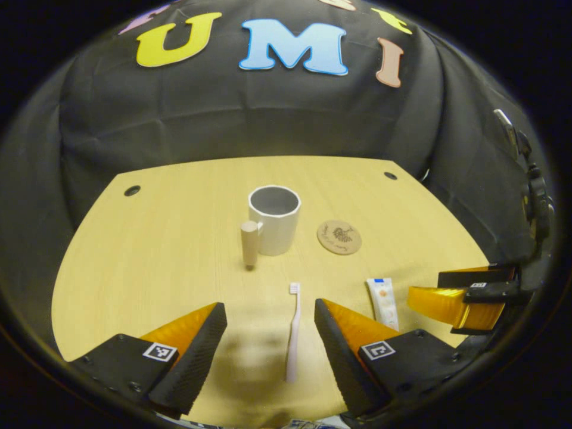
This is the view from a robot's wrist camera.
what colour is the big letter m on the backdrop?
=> light blue
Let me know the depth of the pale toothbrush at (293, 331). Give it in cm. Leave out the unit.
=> 22.2
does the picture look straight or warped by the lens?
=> warped, with a fisheye look
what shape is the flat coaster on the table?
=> round, like a disc
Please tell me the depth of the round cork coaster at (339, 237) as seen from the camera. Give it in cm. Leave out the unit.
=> 38.4
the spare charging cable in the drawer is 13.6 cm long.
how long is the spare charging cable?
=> the spare charging cable is 13.6 cm long.
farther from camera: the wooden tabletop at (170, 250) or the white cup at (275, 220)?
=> wooden tabletop
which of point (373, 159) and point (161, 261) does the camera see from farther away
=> point (373, 159)
